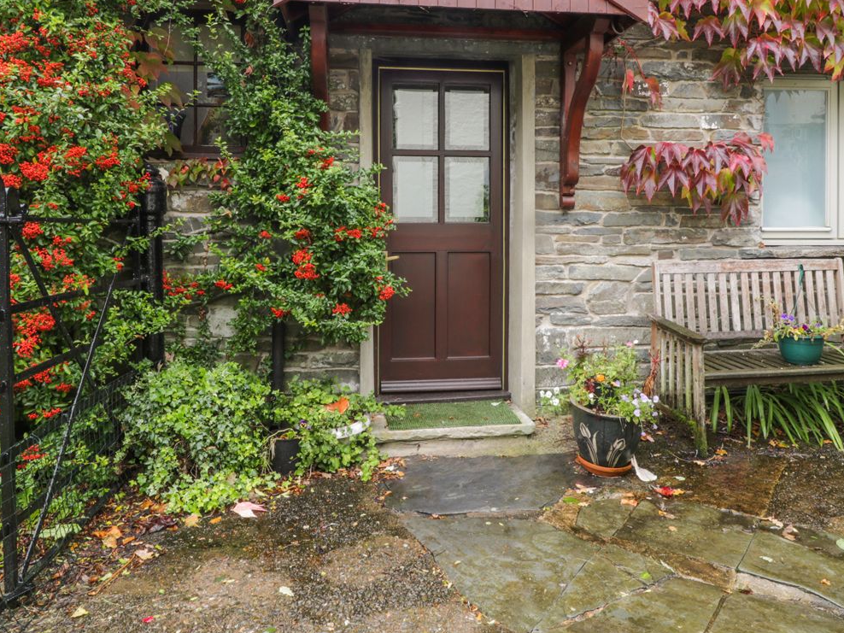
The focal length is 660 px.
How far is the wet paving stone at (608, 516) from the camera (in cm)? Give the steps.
Edges: (576, 518), (628, 518)
Physical size ≈ 26.0 cm
Apparent size = 628 - 576 = 52 px
Distance from the camera = focal length · physical size / apparent size = 660 · 26.0 / 52 = 330.0 cm
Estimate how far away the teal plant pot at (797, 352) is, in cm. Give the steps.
Edges: (777, 342), (824, 343)
Physical size ≈ 29.7 cm
Apparent size = √((824 - 777)² + (343 - 342)²) = 47 px
Distance from the camera = focal length · physical size / apparent size = 660 · 29.7 / 47 = 417.1 cm
